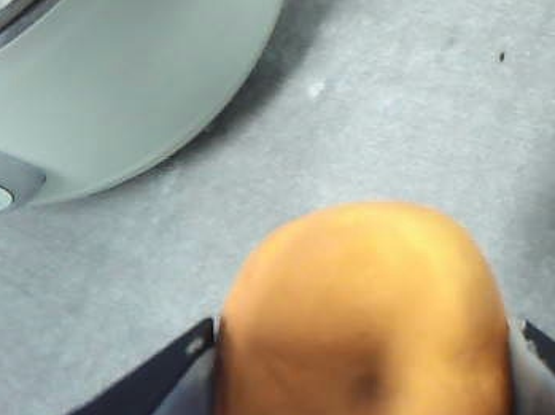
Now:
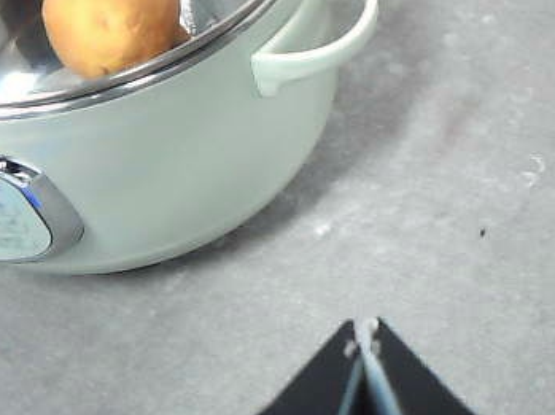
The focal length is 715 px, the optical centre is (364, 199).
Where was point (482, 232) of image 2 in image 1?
[502, 56]
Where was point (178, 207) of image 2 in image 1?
[138, 123]
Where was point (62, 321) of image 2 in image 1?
[69, 245]
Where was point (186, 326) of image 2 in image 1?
[194, 229]
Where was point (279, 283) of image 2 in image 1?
[280, 163]
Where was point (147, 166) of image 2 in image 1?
[78, 99]
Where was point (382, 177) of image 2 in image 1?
[374, 6]
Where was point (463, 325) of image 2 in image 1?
[491, 175]
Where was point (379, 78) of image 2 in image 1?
out of view
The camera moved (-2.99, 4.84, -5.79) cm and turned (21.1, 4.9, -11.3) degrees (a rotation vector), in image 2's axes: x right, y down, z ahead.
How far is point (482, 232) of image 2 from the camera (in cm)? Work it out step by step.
Same point in image 1: (502, 56)
Lens distortion: small
Corrected for the turn = (502, 56) rotated by (-21.1, -4.9, 11.3) degrees = (438, 345)
Parallax in y = 345 - 232 = 113 px
Pixels from centre = 345 - 199 = 146 px
Depth = (focal length * move down - pixels from centre * move ahead) / parallax = (715 * 4.84 - 146 * (-5.79)) / 113 = (3460.6 - (-845.34)) / 113 = 4305.94 / 113 = 38.1 cm
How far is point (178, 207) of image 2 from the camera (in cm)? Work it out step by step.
Same point in image 1: (138, 123)
Lens distortion: small
Corrected for the turn = (138, 123) rotated by (-21.1, -4.9, 11.3) degrees = (57, 339)
Parallax in y = 339 - 207 = 132 px
Pixels from centre = 339 - 199 = 140 px
Depth = (focal length * move down - pixels from centre * move ahead) / parallax = (715 * 4.84 - 140 * (-5.79)) / 132 = (3460.6 - (-810.6)) / 132 = 4271.2 / 132 = 32.4 cm
